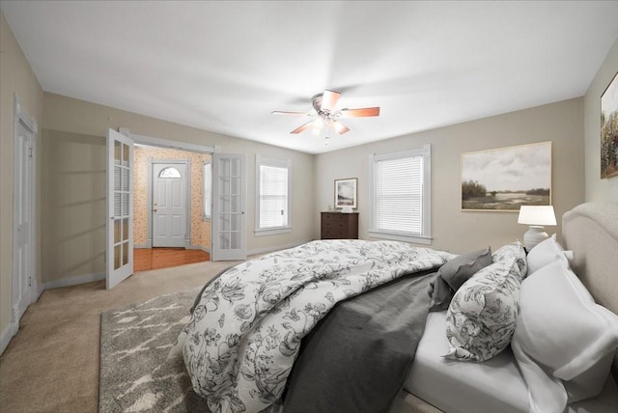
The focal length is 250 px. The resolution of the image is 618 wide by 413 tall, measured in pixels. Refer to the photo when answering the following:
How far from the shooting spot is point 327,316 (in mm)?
1201

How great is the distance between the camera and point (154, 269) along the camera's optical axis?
13.7 feet

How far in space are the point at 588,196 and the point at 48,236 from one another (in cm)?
661

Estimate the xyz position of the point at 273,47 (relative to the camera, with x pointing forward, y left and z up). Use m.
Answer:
(2.19, 0.31, 1.38)

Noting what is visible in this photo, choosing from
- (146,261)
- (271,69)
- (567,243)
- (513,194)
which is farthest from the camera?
(146,261)

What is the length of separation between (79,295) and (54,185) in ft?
4.74

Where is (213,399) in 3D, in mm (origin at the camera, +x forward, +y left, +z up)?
(1265, 476, -968)

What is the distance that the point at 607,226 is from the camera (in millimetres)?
1059

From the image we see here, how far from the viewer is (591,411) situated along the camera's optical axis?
2.38 ft

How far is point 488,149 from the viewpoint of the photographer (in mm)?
3816

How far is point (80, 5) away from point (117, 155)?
7.13ft

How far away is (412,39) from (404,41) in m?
0.07

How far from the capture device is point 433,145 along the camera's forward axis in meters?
4.42

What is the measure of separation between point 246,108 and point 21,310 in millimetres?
3222

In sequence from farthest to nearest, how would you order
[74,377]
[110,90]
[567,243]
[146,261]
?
[146,261], [110,90], [567,243], [74,377]

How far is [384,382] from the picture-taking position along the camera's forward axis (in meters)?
0.94

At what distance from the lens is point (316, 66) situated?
2439 millimetres

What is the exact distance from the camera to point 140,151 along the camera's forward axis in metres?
6.20

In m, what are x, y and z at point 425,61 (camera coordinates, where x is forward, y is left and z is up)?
(2.36, -1.09, 1.36)

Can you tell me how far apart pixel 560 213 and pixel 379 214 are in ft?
8.82

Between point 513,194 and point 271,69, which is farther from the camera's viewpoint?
point 513,194

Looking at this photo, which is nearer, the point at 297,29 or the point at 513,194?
the point at 297,29
